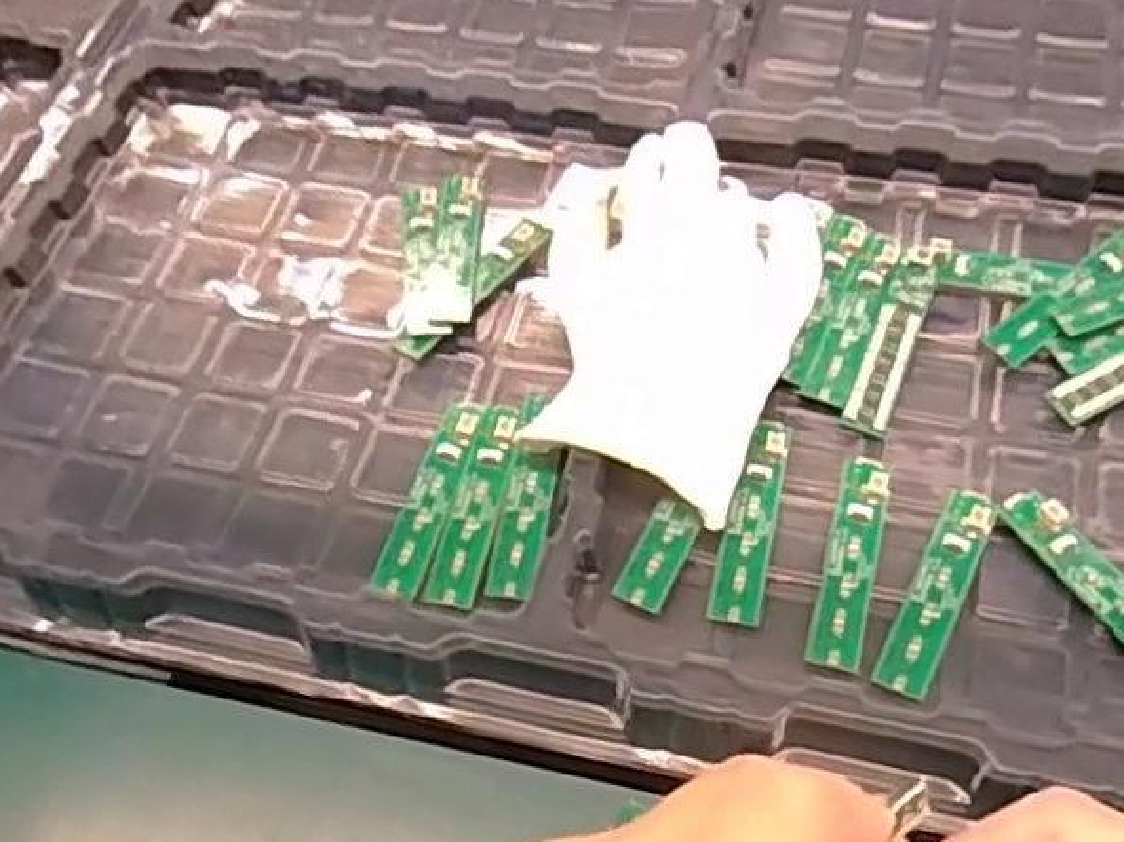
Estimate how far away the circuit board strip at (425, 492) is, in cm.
41.7
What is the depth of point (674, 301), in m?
0.421
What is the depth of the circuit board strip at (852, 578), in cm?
39.6
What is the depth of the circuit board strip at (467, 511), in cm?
41.3
